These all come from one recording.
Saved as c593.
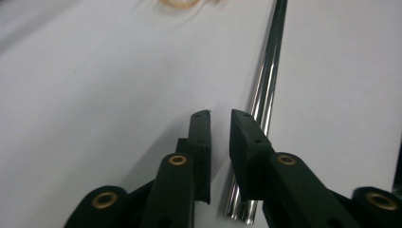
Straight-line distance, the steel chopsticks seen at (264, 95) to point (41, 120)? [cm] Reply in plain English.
Going straight from the steel chopsticks seen at (264, 95) to point (41, 120) covers 13.2 cm.
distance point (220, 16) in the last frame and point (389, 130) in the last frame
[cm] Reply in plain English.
The Euclidean distance from point (220, 16) in the last frame to point (389, 130) in the last frame measures 14.4 cm.
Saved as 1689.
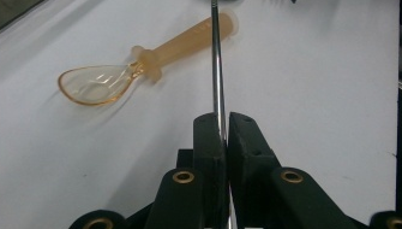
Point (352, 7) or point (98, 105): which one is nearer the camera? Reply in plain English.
When point (352, 7) and point (98, 105) are compared by distance to the camera, the closer is point (98, 105).
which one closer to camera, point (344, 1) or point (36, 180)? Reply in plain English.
Of point (344, 1) and point (36, 180), the shallower in depth is point (36, 180).
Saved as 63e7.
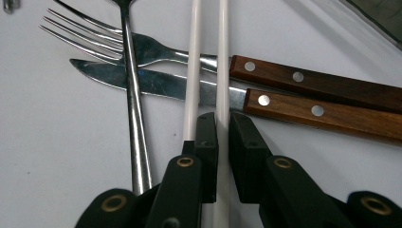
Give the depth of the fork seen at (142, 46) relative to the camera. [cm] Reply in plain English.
The depth at the fork seen at (142, 46) is 12.6 cm.
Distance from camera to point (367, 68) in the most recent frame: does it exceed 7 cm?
yes
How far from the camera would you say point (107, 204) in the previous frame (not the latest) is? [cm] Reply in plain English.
From the lens, point (107, 204) in the previous frame (not the latest) is about 12.6 cm away.
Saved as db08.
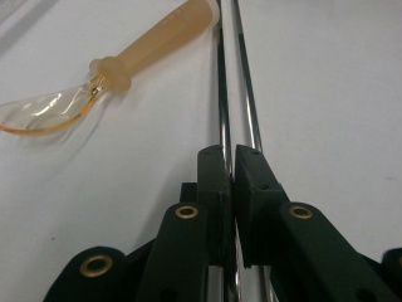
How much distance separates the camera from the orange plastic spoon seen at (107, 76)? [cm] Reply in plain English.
The depth at the orange plastic spoon seen at (107, 76) is 12.9 cm.
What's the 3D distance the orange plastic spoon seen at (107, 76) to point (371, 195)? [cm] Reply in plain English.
In the real scene, the orange plastic spoon seen at (107, 76) and point (371, 195) are separated by 13.4 cm, point to point.
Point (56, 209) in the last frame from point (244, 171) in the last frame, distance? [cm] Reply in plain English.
A string stretched from point (56, 209) in the last frame to point (244, 171) in the last frame would measure 7.6 cm.
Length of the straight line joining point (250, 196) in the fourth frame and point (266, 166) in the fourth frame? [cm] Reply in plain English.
Point (266, 166) in the fourth frame lies at a distance from point (250, 196) in the fourth frame of about 1.5 cm.
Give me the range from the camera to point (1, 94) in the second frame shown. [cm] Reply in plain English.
Point (1, 94) in the second frame shown appears at a camera distance of 14.5 cm.
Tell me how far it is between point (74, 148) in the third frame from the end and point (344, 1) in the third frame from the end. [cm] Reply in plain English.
The straight-line distance between point (74, 148) in the third frame from the end and point (344, 1) in the third frame from the end is 27.4 cm.
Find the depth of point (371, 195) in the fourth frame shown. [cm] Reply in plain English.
As far as I can tell, point (371, 195) in the fourth frame shown is 12.3 cm from the camera.
